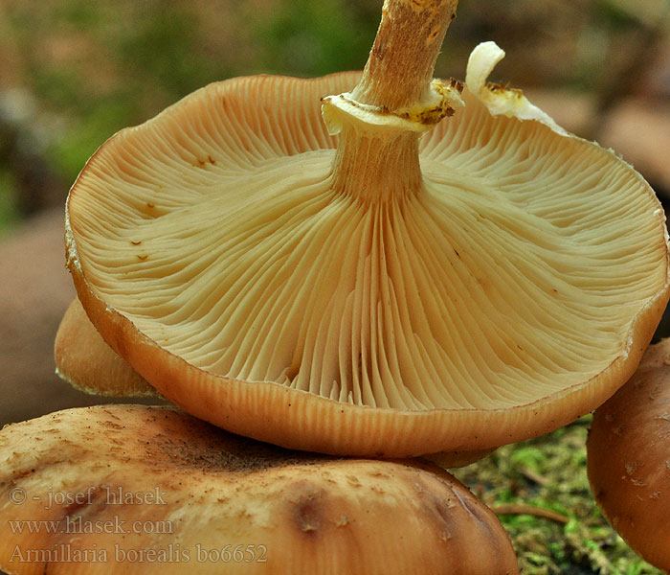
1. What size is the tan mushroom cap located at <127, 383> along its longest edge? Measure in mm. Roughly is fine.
Looks like 53 mm.
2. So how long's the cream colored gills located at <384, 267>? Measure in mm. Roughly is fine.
Looks like 66 mm.
